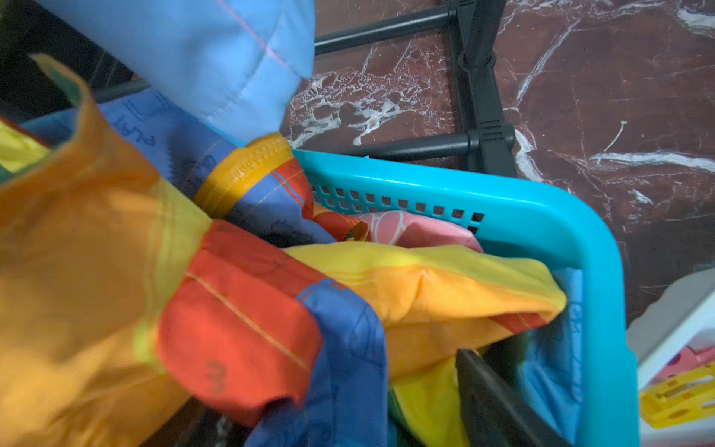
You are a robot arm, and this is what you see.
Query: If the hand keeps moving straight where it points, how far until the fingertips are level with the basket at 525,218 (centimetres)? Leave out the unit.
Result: 5.3
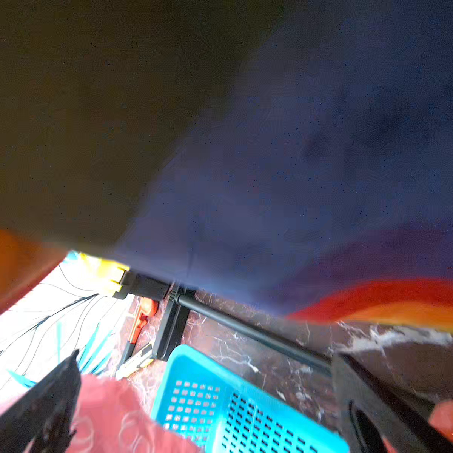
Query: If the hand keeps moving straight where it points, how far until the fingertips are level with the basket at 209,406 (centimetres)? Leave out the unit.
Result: 16.8
